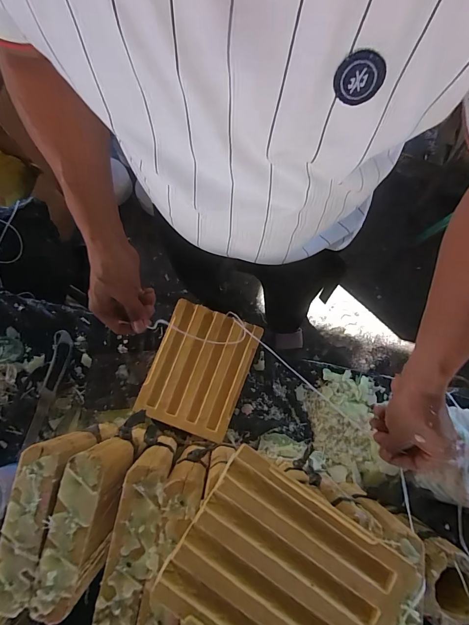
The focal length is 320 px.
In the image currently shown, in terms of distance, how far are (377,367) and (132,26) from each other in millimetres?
1456

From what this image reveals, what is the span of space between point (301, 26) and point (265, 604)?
0.47m

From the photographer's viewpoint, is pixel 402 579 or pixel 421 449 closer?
pixel 402 579

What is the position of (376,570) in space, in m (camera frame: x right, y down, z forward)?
(0.145, 0.264, 0.327)

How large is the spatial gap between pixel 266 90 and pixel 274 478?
1.116 ft

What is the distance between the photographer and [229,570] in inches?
12.81

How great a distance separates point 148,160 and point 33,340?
0.48 metres

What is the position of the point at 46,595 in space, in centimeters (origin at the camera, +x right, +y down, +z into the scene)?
(-20.0, 30.1, 33.9)

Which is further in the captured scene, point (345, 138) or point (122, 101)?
point (122, 101)

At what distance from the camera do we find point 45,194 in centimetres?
122.3

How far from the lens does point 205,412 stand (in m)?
0.56

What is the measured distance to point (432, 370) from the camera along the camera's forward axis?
0.36 meters

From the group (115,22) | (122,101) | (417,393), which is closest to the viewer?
(115,22)

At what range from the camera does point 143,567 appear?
34.4 centimetres

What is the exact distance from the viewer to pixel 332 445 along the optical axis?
0.57m

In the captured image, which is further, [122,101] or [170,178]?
[170,178]

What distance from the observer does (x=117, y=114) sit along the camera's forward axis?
237mm

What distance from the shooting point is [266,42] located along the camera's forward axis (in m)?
0.17

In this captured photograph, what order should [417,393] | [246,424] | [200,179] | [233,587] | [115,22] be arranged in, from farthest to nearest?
[246,424], [417,393], [233,587], [200,179], [115,22]

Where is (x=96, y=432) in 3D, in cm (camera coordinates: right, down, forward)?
(-20.6, 18.0, 47.8)

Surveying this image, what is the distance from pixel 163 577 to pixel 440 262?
0.46m

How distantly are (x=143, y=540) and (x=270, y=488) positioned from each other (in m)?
0.15

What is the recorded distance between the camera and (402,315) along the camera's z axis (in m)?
1.45
